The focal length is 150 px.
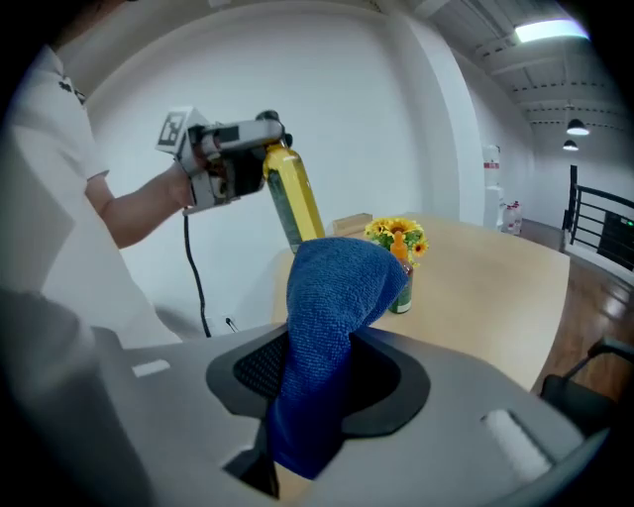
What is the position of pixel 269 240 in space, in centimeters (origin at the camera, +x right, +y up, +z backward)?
(-29.0, 6.4, -86.2)

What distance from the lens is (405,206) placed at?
1.003m

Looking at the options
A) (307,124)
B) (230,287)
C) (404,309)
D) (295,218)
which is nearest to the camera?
(295,218)

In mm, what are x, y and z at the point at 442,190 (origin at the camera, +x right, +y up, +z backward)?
(969, 474, -930)

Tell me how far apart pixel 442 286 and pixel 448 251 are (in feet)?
0.722

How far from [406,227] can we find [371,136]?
80.9cm

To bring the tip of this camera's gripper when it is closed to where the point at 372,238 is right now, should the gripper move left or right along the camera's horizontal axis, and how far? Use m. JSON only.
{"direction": "right", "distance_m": 0.157}

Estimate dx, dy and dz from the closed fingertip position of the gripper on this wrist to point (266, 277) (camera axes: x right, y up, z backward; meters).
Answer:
(-0.329, -0.121, -0.826)

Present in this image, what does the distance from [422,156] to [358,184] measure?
634 mm

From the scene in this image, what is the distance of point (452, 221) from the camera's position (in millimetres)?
684

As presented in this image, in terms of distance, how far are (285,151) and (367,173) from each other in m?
0.865

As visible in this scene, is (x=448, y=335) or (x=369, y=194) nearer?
(x=448, y=335)

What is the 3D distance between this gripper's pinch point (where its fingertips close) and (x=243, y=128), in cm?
20.9

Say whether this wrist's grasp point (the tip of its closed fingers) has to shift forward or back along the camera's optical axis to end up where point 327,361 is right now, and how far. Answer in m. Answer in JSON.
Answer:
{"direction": "back", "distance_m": 0.035}

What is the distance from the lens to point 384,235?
0.359 m

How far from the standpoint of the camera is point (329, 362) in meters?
0.072

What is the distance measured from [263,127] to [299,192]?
8.8 centimetres

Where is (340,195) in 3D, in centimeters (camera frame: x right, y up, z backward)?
(13.1, 33.7, -87.4)

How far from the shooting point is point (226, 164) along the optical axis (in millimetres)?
185

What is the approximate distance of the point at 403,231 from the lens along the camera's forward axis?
35.8 centimetres

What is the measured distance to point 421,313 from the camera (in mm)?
275

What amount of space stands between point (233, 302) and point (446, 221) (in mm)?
1462

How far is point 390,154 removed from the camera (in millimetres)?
854

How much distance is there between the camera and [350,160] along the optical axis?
0.816 meters

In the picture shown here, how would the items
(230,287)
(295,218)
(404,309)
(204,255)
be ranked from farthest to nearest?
1. (230,287)
2. (204,255)
3. (404,309)
4. (295,218)

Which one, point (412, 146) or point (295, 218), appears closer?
point (295, 218)

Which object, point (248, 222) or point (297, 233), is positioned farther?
point (248, 222)
